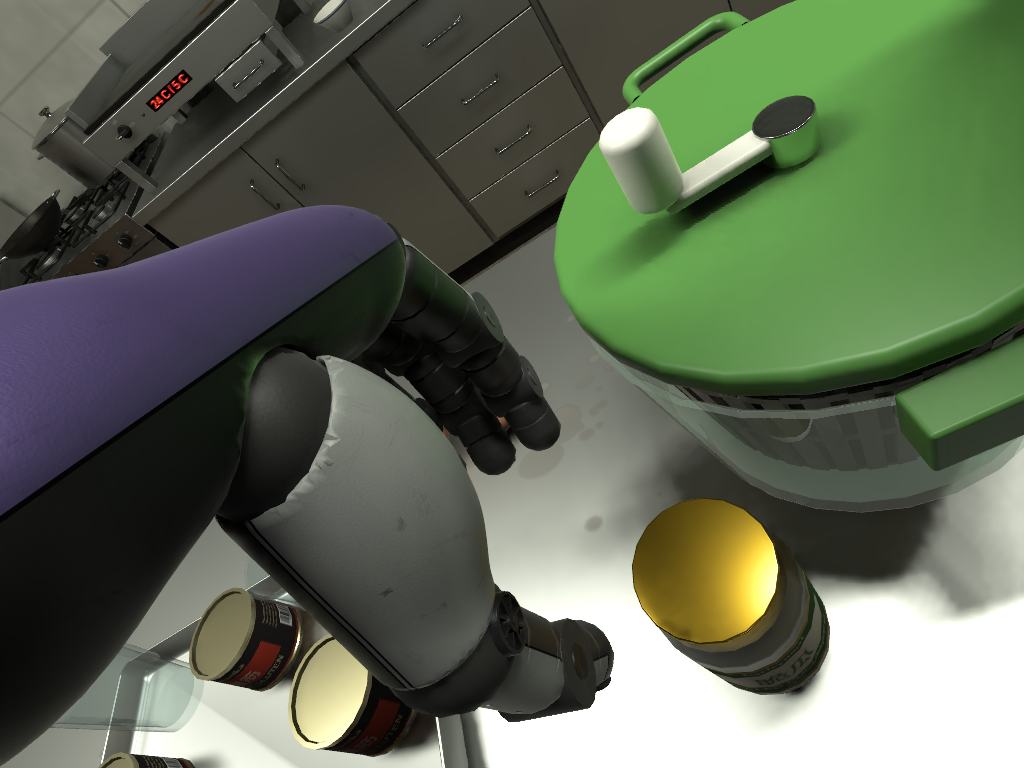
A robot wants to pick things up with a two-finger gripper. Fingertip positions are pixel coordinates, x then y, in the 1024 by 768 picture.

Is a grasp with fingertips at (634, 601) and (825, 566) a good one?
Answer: Yes

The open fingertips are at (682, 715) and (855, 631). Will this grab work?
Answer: No

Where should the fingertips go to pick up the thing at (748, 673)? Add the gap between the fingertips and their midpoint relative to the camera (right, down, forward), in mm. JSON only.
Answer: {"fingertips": [[655, 656], [793, 523]], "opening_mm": 90, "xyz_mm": [100, 97, 282]}

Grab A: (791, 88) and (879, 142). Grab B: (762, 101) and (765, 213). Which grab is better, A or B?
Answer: B

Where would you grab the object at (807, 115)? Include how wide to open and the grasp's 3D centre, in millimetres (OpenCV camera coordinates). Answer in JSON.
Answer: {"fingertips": [[712, 141], [782, 203]], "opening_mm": 64, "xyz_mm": [107, -98, 276]}

